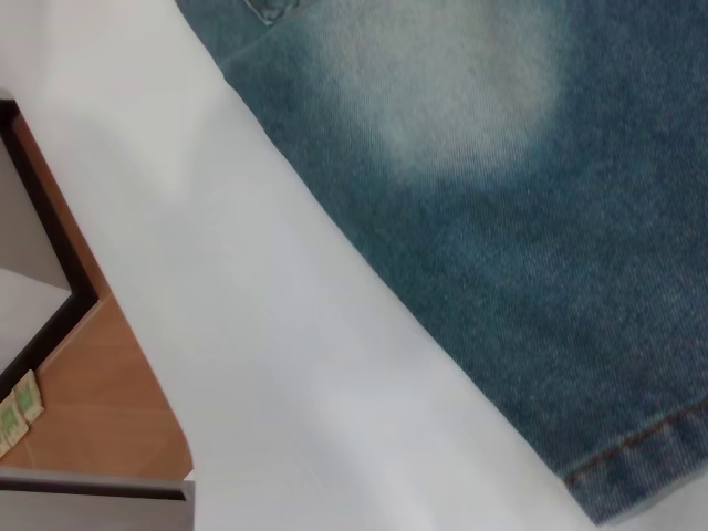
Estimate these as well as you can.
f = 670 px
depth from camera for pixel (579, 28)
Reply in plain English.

Measured from the camera, pixel (579, 28) is 23.7 centimeters away.

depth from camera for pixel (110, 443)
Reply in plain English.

Measured from the camera, pixel (110, 443) is 120.5 centimeters away.

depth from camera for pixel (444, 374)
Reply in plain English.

Measured from the camera, pixel (444, 374) is 22.0 centimeters away.

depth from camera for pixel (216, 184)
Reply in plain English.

Measured from the camera, pixel (216, 184) is 30.1 centimeters away.

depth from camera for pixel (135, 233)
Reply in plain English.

Measured from the camera, pixel (135, 233) is 31.6 centimeters away.

